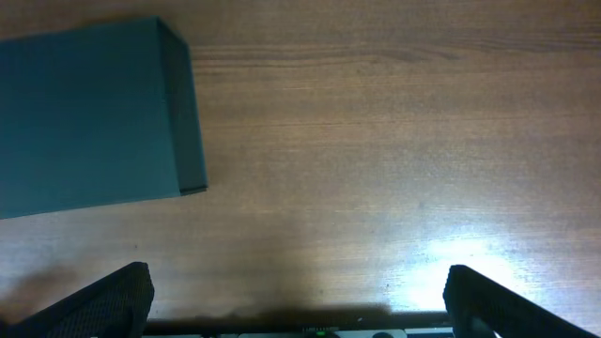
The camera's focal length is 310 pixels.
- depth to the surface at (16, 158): 0.309 metres
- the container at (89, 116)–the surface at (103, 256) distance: 0.194 metres
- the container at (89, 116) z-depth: 0.306 metres
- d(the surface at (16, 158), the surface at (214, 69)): 0.229 metres
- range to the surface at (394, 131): 0.375 metres
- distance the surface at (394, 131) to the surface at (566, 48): 0.228 metres
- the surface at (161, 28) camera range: 0.314 metres
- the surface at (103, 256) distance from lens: 0.394 metres
